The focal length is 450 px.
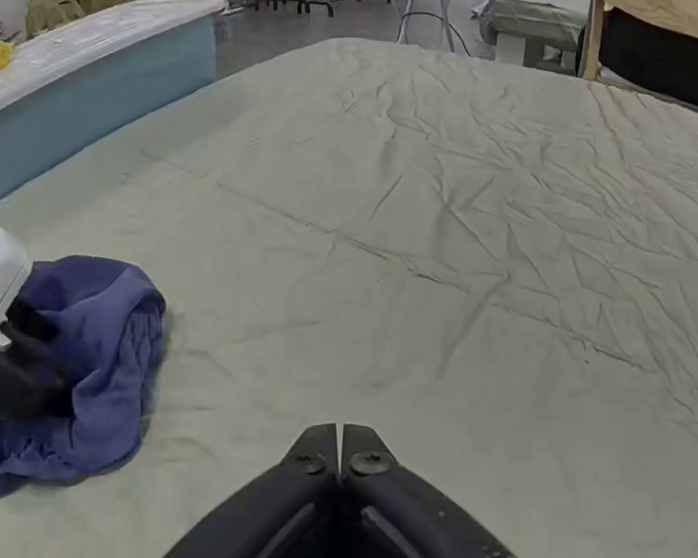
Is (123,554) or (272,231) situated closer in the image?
(123,554)

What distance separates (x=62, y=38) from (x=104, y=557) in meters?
0.863

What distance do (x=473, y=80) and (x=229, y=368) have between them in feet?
2.288

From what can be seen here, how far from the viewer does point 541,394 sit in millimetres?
302

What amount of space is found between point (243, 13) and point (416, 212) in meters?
4.671

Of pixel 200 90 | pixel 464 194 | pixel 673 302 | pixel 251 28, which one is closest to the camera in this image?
pixel 673 302

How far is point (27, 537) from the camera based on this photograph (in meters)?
0.226

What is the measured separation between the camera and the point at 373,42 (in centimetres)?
97.7

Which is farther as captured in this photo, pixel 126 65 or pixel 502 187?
pixel 126 65

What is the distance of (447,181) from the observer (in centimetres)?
50.2

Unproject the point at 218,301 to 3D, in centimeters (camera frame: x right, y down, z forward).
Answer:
(-11.5, 2.1, 38.5)

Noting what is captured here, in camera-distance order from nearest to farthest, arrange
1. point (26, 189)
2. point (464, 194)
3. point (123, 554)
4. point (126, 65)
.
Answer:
point (123, 554), point (464, 194), point (26, 189), point (126, 65)

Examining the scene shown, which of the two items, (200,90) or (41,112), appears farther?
(200,90)

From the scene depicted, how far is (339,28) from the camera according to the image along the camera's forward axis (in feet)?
10.686

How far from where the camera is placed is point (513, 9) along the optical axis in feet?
5.296

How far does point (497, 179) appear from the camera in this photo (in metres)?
0.503

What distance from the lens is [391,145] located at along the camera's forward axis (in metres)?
0.573

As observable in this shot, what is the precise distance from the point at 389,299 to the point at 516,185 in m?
0.235

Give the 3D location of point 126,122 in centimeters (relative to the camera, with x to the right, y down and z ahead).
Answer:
(-38.7, -26.3, 67.8)

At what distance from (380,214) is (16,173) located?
548 mm

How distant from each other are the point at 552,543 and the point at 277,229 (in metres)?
0.370

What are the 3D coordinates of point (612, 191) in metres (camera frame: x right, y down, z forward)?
(0.325, -0.102, 0.480)

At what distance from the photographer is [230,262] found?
1.378 feet
